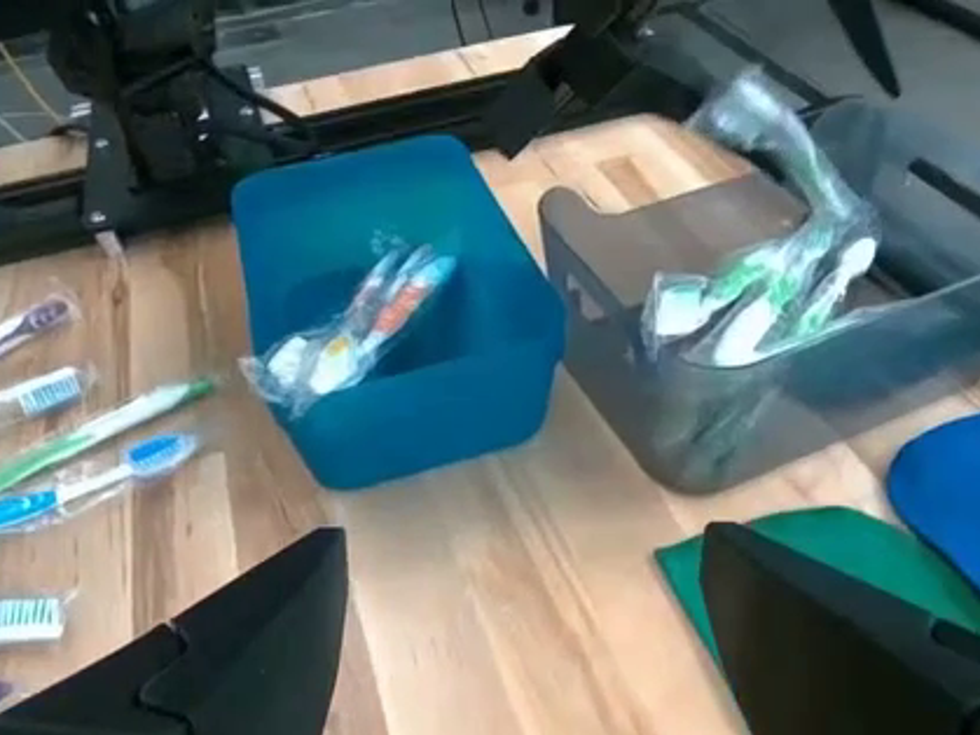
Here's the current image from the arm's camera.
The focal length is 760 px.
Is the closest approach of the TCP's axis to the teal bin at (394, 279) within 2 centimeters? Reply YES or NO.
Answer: NO
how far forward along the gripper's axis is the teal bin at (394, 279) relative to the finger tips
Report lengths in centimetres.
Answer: around 29.5 centimeters
